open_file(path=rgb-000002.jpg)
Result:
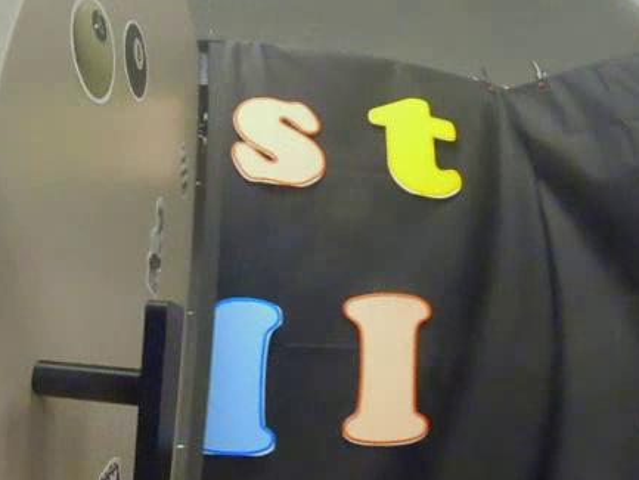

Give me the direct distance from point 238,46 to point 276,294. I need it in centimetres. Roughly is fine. The actual distance between point 238,46 and point 276,294 is close to 52 cm.
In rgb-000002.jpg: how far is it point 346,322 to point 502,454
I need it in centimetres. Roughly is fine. The direct distance between point 346,322 and point 502,454 works out to 38 cm.
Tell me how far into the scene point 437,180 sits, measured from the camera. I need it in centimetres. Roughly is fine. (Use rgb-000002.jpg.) The distance from the camera to point 437,180 is 84 cm.
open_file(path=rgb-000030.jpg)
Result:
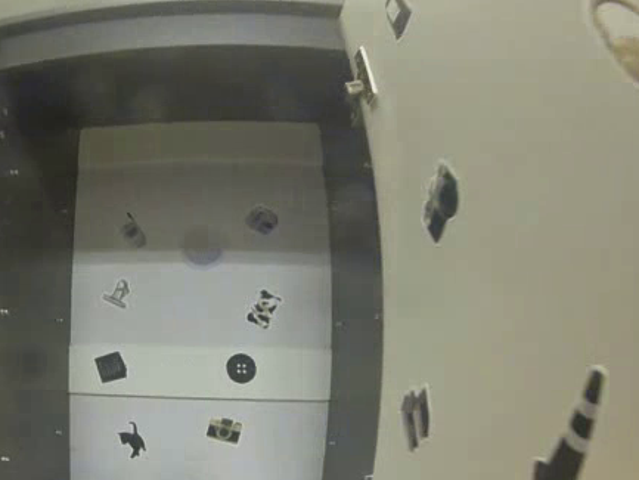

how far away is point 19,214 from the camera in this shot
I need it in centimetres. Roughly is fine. Point 19,214 sits 43 cm from the camera.
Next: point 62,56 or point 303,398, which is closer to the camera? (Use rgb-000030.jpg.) Of point 62,56 and point 303,398, the lower depth value goes to point 62,56.
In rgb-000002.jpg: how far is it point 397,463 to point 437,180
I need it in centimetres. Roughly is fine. Measured point to point, point 397,463 and point 437,180 are 53 cm apart.
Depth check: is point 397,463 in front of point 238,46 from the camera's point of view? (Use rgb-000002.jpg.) Yes.
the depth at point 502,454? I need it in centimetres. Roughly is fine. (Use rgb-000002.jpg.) From the look of it, point 502,454 is 72 cm from the camera.
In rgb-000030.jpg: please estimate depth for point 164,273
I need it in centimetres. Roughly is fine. The camera is separated from point 164,273 by 61 cm.
